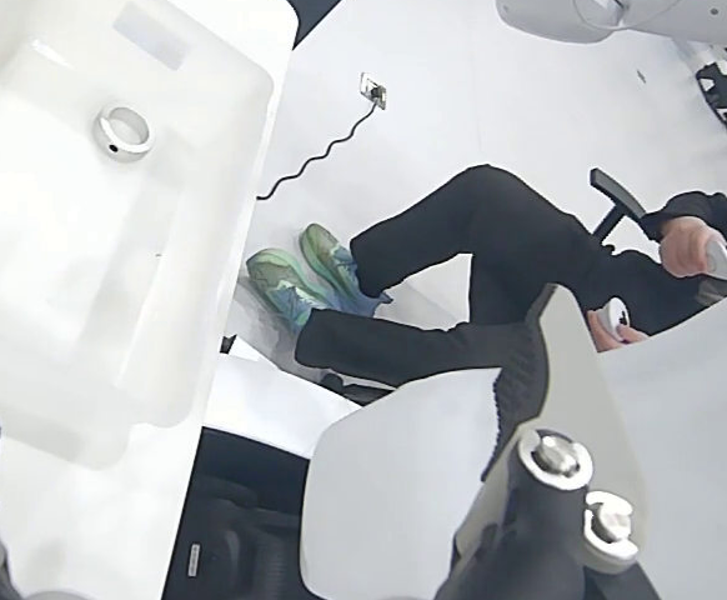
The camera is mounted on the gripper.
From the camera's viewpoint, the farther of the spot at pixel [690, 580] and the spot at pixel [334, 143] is the spot at pixel [334, 143].
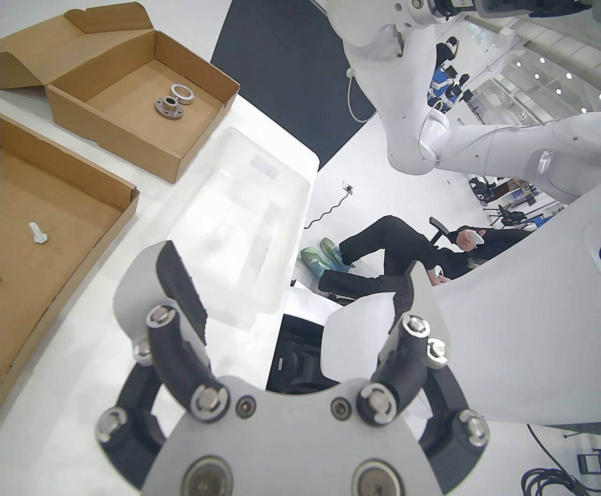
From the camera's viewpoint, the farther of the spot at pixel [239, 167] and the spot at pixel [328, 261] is the spot at pixel [328, 261].
